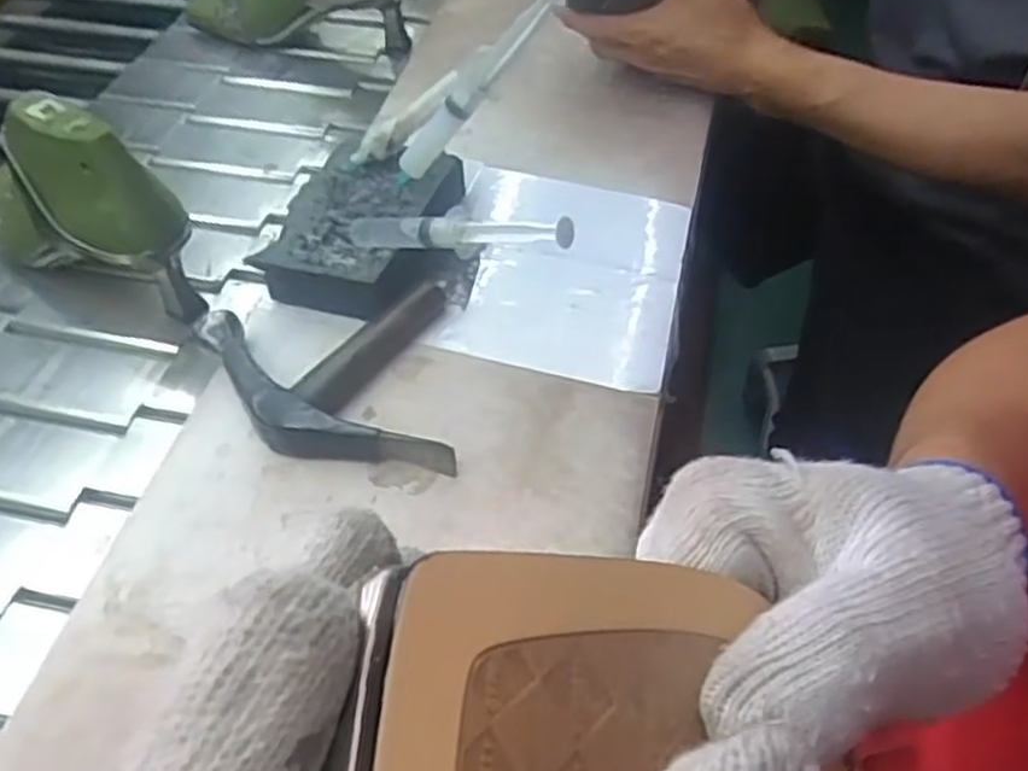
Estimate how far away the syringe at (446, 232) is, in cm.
46.5
